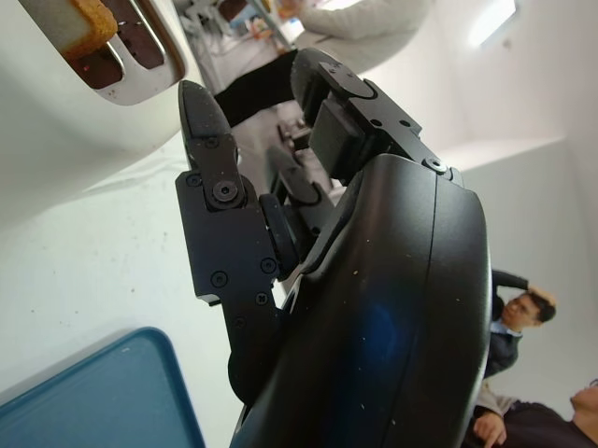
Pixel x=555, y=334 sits two hundred seventy-two centimetres from the camera.
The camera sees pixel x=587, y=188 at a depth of two hundred fifty-one centimetres.
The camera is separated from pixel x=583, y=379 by two hundred seventy-five centimetres.
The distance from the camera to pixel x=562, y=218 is two hundred sixty-seven centimetres.
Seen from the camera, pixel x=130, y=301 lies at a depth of twenty-six centimetres.
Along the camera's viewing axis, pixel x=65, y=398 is nineteen centimetres out.
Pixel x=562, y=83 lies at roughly two hundred thirty-six centimetres from the camera.
